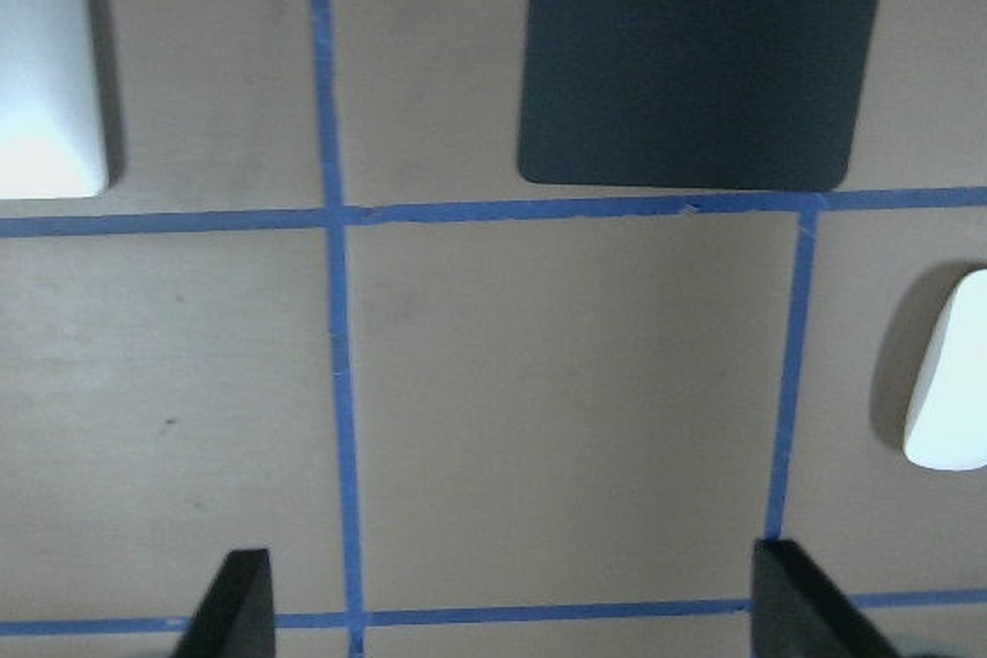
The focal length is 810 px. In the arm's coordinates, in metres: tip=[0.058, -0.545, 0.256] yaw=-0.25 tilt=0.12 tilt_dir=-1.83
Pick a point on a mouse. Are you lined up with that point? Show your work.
Mouse: at (957, 410)
Spot straight below the gripper: (472, 274)
Error right in the image ≈ 0.257 m
Error up in the image ≈ -0.077 m
Image right, in the arm's axes = (cos(yaw), sin(yaw)) = (cos(-0.25), sin(-0.25)) = (0.969, -0.247)
Image up, in the arm's axes = (-sin(yaw), cos(yaw)) = (0.247, 0.969)
Move = error right · image right + error up · image up = 0.257 · (0.969, -0.247) + (-0.077) · (0.247, 0.969) = (0.230, -0.138) m
Goal = tip + move = (0.058, -0.545) + (0.230, -0.138) = (0.288, -0.683) m
Distance to move = √(0.230² + (-0.138)²) = 0.268 m
Lined up (within 0.02 m)? 0.268 ≥ 0.02, so no
